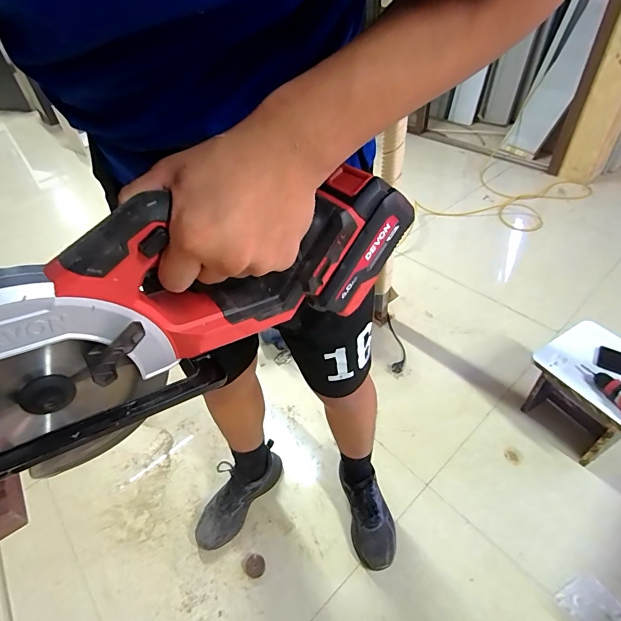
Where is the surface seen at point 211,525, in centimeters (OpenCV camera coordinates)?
(-25.5, 55.2, 99.4)

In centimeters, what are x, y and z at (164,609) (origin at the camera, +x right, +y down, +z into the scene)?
(-34.2, 70.2, 91.1)

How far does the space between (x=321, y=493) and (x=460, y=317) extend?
33.94 inches

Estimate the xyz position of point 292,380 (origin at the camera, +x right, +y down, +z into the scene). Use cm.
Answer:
(-6.2, 24.8, 137.5)

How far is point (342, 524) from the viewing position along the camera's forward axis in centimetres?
102.3

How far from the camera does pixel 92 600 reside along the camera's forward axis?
93.5cm

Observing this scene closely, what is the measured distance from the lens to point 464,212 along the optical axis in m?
2.292

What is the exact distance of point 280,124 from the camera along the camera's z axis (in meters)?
0.229

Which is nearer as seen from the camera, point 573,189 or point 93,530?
point 93,530

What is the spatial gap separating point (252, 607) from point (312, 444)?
0.428m

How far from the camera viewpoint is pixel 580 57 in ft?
6.847

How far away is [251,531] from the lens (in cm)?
102.9

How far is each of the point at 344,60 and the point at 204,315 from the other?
0.622 ft

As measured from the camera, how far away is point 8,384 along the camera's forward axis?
0.243m

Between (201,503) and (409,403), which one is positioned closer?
(201,503)

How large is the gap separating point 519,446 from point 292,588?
73.8 cm

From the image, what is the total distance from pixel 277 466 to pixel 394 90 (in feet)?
3.630

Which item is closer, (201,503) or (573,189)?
(201,503)

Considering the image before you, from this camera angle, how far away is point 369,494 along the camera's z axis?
0.970 m

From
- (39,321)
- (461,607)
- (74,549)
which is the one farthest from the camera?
(74,549)

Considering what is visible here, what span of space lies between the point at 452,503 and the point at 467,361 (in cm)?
50.5

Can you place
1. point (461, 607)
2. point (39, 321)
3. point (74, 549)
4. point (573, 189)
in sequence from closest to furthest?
point (39, 321), point (461, 607), point (74, 549), point (573, 189)

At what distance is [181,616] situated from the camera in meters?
0.901
